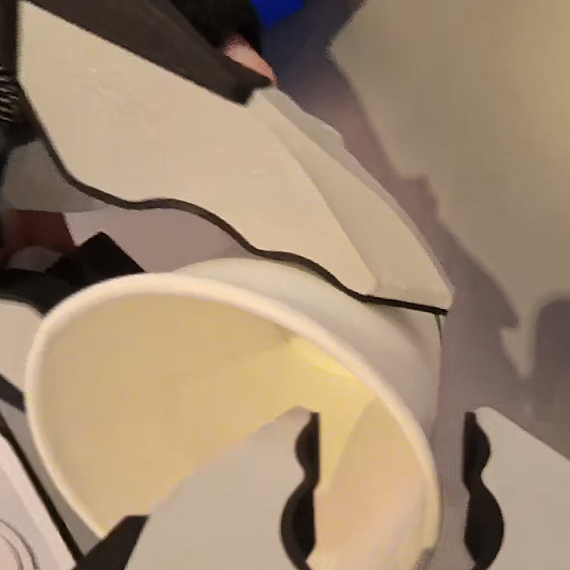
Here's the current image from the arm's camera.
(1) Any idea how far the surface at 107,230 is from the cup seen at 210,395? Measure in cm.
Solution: About 31.0 cm.
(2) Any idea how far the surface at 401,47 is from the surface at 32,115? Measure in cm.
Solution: About 24.6 cm.
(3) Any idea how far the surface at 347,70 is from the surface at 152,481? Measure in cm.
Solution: About 26.7 cm.
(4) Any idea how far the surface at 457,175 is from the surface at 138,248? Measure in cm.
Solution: About 21.4 cm.
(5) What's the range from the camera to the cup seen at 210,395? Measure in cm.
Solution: About 15.5 cm.
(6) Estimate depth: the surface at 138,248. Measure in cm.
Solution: About 43.5 cm.
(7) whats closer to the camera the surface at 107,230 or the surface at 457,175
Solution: The surface at 457,175.
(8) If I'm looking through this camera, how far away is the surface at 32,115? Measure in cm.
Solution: About 13.8 cm.
